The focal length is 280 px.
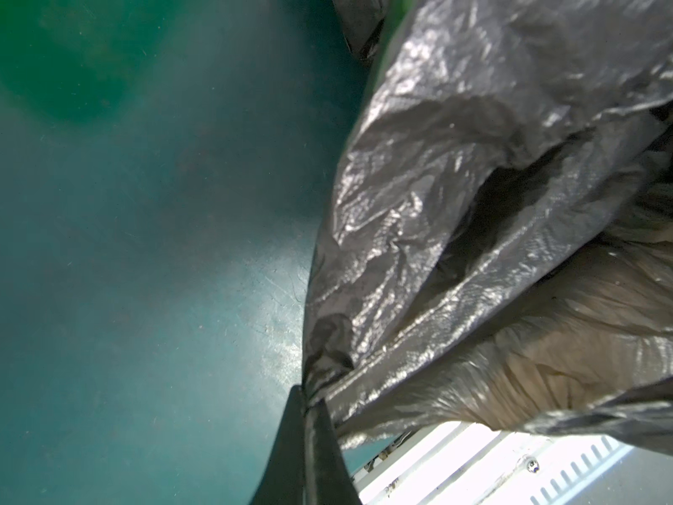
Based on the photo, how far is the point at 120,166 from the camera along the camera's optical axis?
173mm

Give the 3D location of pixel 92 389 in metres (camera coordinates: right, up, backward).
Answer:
(-0.176, -0.092, -0.187)

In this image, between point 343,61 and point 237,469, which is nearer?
point 343,61

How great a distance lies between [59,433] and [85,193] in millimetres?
164

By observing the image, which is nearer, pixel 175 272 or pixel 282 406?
pixel 175 272

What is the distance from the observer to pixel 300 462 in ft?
0.216

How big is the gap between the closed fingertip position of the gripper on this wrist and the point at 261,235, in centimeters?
12.4

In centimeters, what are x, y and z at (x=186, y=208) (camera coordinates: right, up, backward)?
(-10.4, 2.8, -18.4)

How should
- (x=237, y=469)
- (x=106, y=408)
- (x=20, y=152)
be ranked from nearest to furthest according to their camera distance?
(x=20, y=152) → (x=106, y=408) → (x=237, y=469)

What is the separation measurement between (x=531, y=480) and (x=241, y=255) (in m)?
0.300

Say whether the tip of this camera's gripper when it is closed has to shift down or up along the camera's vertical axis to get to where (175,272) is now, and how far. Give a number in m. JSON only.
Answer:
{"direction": "up", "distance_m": 0.035}

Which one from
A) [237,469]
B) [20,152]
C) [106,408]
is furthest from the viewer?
[237,469]

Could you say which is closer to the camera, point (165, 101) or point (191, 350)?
point (165, 101)

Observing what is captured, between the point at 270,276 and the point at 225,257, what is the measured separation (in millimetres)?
34

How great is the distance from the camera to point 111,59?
0.164 metres

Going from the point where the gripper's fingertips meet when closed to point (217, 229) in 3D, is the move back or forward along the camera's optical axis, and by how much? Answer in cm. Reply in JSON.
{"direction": "forward", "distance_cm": 9.4}

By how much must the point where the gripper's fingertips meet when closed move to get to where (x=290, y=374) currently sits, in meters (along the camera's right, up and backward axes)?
(-0.025, -0.038, -0.118)

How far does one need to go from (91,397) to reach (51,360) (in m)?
0.037

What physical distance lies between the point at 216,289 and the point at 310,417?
142 mm

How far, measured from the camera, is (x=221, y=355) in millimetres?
201

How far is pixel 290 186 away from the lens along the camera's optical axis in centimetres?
19.6

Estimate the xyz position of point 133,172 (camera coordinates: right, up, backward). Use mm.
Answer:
(-137, 50, -174)

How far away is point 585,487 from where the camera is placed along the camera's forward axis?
27.4 cm

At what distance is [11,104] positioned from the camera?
15.5cm

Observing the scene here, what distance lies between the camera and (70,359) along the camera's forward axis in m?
0.181

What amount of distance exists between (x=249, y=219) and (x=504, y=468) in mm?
283

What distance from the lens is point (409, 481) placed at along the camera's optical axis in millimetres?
244
